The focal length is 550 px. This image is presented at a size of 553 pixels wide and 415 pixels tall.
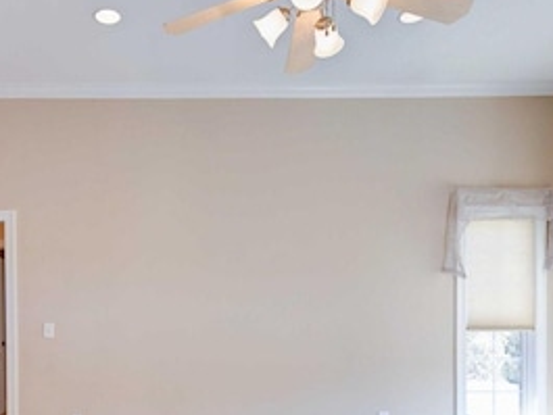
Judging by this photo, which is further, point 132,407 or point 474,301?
point 474,301

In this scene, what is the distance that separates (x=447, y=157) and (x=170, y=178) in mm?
2287

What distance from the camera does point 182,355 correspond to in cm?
432

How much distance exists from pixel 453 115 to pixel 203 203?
2.18 metres

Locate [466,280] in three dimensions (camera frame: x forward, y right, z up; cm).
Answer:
(489, 151, -66)

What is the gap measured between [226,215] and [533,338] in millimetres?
2762

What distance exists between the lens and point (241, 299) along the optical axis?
4507 mm

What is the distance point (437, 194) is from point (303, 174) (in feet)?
3.64

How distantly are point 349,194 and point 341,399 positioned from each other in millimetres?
1684

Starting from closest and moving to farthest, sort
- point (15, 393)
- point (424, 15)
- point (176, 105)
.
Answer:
point (424, 15), point (15, 393), point (176, 105)

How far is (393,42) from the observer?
4.19 metres

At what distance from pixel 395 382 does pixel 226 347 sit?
1.42 meters

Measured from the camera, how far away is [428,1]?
2.51 metres

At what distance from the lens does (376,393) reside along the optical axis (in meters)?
4.55

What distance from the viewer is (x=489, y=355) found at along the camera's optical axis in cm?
492

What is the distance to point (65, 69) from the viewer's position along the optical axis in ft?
13.8

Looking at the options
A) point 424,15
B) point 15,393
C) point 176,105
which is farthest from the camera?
point 176,105

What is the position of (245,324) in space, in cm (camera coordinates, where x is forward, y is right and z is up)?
(447, -27, -98)

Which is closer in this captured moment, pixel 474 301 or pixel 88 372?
pixel 88 372

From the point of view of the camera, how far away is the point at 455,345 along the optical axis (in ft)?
15.5

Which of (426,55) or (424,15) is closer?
(424,15)

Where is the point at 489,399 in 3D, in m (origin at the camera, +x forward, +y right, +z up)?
(4.83, 1.76, -1.66)

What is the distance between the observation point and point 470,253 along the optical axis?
4.97 m
